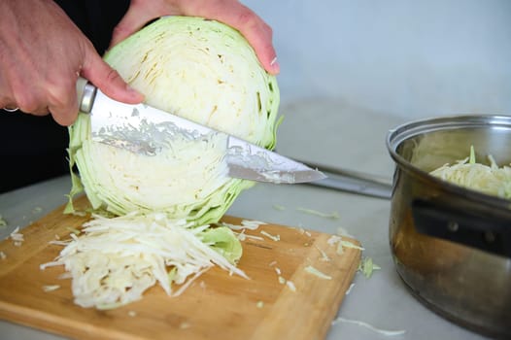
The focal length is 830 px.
Would you say the kitchen knife @ (162, 124) is wider than 80 millimetres?
(a) Yes
(b) No
b
How far does the kitchen knife @ (162, 124) lie from the point of view of this shot?
(a) 704 millimetres
(b) 364 millimetres
a
